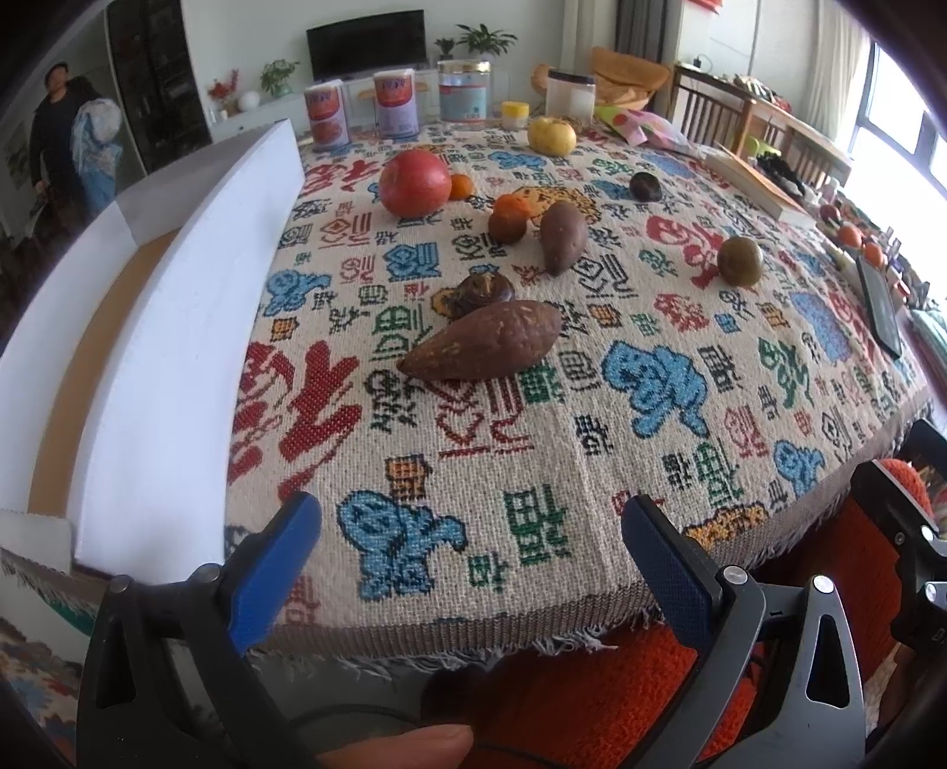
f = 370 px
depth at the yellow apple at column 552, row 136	38.1 centimeters.
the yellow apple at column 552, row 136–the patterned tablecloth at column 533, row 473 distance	43.2 centimeters.
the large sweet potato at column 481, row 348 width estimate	3.6 centimeters.
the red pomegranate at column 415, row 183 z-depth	26.7 centimeters.
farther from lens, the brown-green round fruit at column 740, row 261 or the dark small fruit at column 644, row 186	The dark small fruit.
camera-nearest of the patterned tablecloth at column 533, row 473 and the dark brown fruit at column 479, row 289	The patterned tablecloth.
